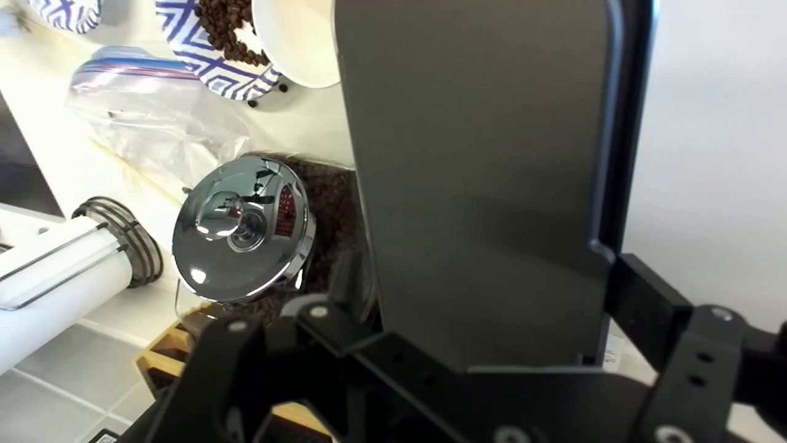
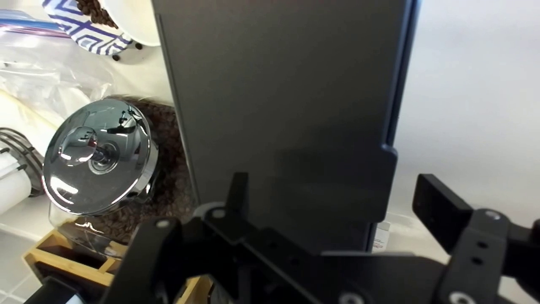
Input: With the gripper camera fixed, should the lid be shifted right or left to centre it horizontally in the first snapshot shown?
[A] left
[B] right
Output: [B] right
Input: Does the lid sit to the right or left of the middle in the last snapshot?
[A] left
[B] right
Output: [A] left
